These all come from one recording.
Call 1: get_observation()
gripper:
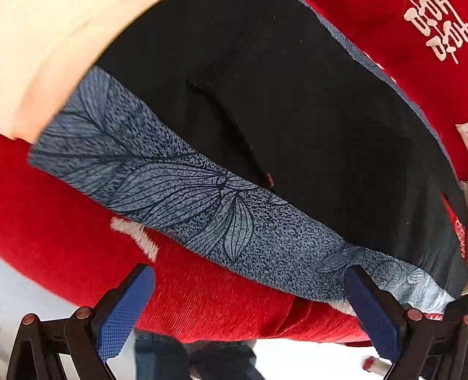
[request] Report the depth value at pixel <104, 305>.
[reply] 2.8 inches
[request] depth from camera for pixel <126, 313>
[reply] 3.1 inches
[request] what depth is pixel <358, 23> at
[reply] 11.6 inches
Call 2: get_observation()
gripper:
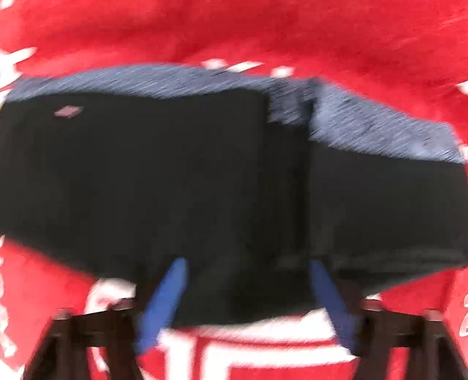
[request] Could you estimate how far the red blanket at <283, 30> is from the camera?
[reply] 6.3 inches
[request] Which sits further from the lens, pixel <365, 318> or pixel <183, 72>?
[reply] Pixel <183, 72>
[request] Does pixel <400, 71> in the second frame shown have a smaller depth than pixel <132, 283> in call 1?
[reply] No
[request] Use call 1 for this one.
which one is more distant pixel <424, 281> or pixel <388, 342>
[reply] Pixel <424, 281>
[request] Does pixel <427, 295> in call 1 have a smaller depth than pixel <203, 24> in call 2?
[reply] No
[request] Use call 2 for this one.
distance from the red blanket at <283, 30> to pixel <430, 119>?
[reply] 8.1 inches
